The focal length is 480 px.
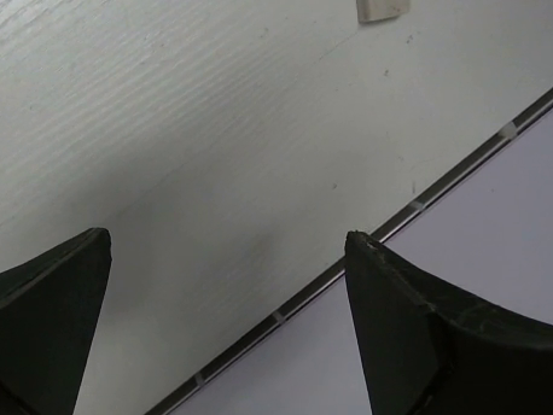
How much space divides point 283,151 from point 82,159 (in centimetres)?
9.0

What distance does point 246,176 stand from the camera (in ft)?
0.73

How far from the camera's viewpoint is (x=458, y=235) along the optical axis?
272mm

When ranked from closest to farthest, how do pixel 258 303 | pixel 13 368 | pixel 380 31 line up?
pixel 13 368 < pixel 380 31 < pixel 258 303

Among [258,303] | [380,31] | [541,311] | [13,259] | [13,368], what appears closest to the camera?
[13,368]

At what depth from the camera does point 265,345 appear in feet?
0.83

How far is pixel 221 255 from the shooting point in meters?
0.23

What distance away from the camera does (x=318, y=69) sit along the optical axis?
21.6cm

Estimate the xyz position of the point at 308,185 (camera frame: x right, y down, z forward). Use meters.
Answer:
(0.015, -0.011, 0.234)

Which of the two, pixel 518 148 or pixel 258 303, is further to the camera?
pixel 518 148

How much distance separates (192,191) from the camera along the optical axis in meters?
0.21

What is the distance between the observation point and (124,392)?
23.7 cm

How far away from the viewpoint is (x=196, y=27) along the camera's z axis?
0.629 ft

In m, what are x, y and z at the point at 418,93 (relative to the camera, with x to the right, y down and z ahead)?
(0.070, -0.057, 0.238)

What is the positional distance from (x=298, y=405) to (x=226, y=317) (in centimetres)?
7.5

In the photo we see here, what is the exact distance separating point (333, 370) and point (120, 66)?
19.8 cm

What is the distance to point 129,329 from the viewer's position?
0.742 feet

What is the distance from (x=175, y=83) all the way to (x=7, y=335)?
0.446 feet

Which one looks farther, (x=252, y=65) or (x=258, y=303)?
(x=258, y=303)

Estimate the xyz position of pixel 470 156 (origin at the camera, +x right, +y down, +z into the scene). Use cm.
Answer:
(10.4, -2.8, 26.1)

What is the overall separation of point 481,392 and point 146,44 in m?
0.17

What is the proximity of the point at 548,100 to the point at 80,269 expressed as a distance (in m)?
0.26
